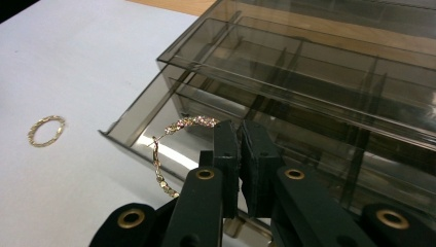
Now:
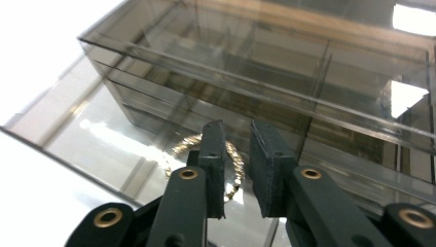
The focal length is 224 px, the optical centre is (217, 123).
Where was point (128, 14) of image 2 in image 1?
[193, 36]
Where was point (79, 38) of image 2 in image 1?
[157, 59]
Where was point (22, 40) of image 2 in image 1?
[89, 56]
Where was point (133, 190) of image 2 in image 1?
hidden
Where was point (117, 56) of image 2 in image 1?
[185, 72]
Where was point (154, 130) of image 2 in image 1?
[206, 136]
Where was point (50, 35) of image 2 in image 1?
[112, 51]
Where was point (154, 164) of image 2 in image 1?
hidden
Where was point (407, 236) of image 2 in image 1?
on the gripper
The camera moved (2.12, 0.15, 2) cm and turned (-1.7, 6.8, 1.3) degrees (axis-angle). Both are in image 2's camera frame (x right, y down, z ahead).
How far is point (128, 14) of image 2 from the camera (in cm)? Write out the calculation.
Match in image 1: (193, 36)
Lens distortion: small
Corrected for the turn = (193, 36) rotated by (1.7, -6.8, -1.3) degrees = (163, 27)
Disparity in x = 163 - 128 = 35 px
Pixels from centre = 163 - 217 = -54 px
Depth = (focal length * move right - pixels from centre * move ahead) / disparity = (224 * 2.12 - (-54) * 2) / 35 = (474.88 - (-108)) / 35 = 582.88 / 35 = 16.7 cm
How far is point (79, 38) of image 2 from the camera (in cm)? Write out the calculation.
Match in image 1: (157, 59)
Lens distortion: small
Corrected for the turn = (157, 59) rotated by (1.7, -6.8, -1.3) degrees = (125, 51)
Disparity in x = 125 - 79 = 46 px
Pixels from centre = 125 - 217 = -92 px
Depth = (focal length * move right - pixels from centre * move ahead) / disparity = (224 * 2.12 - (-92) * 2) / 46 = (474.88 - (-184)) / 46 = 658.88 / 46 = 14.3 cm
